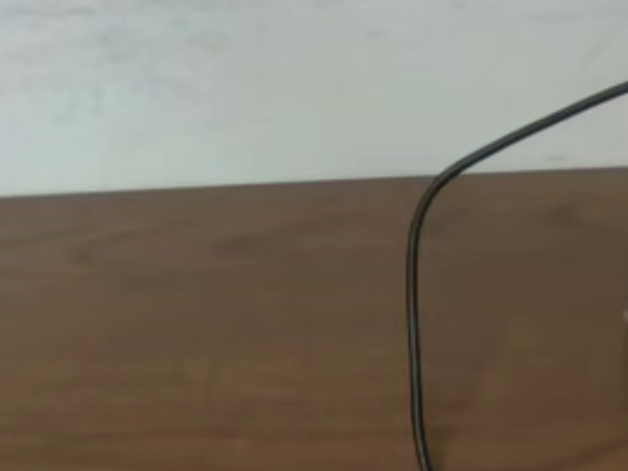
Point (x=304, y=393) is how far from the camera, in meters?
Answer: 0.390 m.
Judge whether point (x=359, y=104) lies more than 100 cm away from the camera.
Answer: No.
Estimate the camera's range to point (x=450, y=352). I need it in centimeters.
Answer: Roughly 40.7 cm.
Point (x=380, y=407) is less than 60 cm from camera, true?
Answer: Yes.
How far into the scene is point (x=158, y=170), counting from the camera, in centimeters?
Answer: Its depth is about 64.0 cm.
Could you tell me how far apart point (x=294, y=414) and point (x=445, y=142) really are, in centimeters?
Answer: Straight line: 30.5 cm.
